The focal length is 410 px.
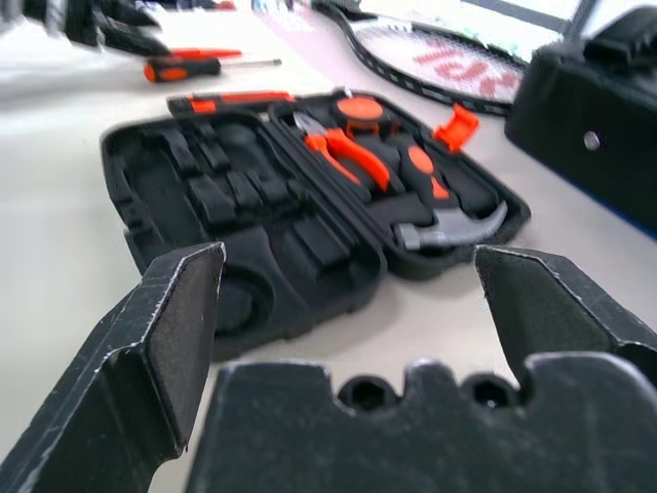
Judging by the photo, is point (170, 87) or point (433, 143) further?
point (170, 87)

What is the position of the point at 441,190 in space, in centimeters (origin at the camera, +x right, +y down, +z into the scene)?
(9.4, -4.3, 32.8)

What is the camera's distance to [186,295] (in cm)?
7.5

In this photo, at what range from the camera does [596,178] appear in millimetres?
393

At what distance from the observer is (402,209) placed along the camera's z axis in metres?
0.310

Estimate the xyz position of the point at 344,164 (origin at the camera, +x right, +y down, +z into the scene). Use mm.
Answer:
(17, -69, 355)

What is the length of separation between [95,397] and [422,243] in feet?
0.831

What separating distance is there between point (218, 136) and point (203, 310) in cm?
31.5

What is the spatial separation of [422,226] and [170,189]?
0.198 meters

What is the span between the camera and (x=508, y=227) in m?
0.301

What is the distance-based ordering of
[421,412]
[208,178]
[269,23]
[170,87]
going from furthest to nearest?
1. [269,23]
2. [170,87]
3. [208,178]
4. [421,412]

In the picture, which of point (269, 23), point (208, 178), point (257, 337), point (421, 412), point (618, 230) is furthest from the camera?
point (269, 23)

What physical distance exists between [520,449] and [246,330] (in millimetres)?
190

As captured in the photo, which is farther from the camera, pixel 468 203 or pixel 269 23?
pixel 269 23

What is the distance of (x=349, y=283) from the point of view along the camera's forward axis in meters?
0.265

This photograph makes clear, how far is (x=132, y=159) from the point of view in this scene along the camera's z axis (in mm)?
342

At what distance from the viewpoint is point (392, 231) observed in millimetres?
292

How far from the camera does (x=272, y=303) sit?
231 mm

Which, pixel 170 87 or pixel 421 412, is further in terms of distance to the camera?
pixel 170 87

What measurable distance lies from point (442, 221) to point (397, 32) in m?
0.546

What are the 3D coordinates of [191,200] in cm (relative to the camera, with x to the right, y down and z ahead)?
(-10.1, -3.3, 31.0)

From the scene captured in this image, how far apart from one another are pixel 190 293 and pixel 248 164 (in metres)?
0.280

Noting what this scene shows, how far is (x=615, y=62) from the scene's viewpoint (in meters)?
0.383
